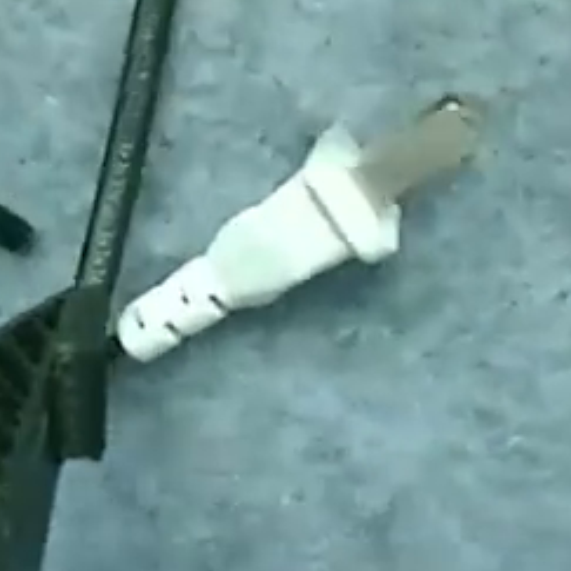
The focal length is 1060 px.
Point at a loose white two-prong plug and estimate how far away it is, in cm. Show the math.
Pixel: (290, 236)
Edge pixels: (201, 331), (463, 101)
Apparent size = √((463 − 201)² + (331 − 101)²) = 349 px
Physical size ≈ 4.6 cm
Depth = focal length × physical size / apparent size = 1060 × 4.6 / 349 = 14.0 cm
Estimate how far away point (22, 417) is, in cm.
10.3
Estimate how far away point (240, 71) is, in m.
0.142
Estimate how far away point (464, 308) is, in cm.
14.1
